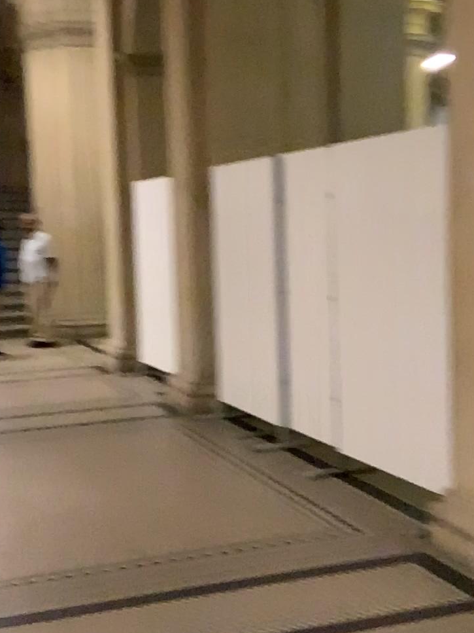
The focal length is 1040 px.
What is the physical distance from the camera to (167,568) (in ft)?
15.0

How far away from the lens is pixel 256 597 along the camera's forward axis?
4.22 m

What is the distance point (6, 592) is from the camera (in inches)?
170

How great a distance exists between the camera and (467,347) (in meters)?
4.43
